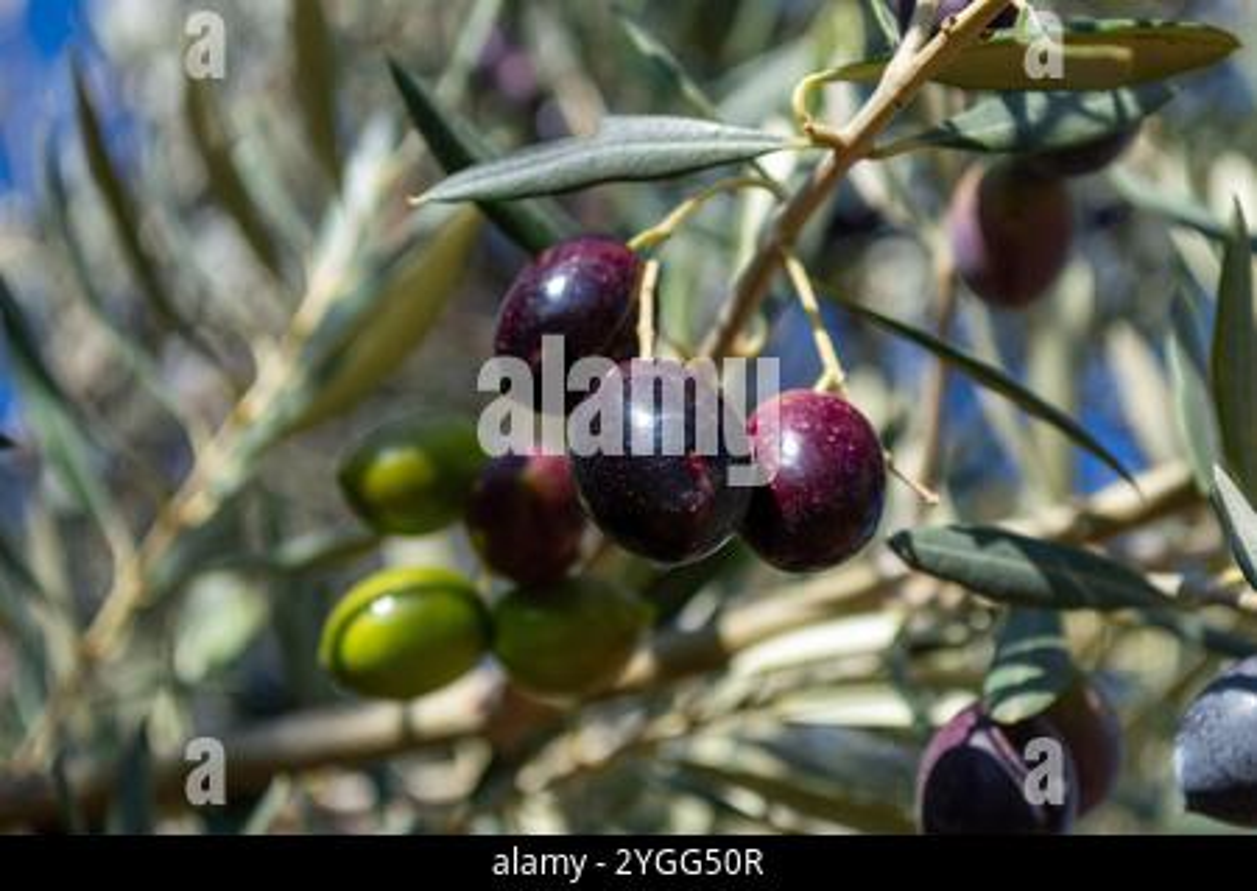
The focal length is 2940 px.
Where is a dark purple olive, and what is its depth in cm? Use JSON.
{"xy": [663, 462], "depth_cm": 30.4}
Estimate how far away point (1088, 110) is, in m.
0.335
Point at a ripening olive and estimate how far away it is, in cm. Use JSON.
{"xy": [814, 481], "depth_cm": 31.1}
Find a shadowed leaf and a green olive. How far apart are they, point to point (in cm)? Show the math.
Shadowed leaf: pixel (995, 384), depth ≈ 33.9 cm
Green olive: pixel (406, 632), depth ≈ 38.7 cm
Difference across the image ≈ 7.8 cm
Depth difference = 38.7 - 33.9 = 4.8 cm
Total distance = √(difference across the image² + depth difference²) = √(7.8² + 4.8²) = 9.2 cm
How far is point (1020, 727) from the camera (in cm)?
34.3
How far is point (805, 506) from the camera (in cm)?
31.2
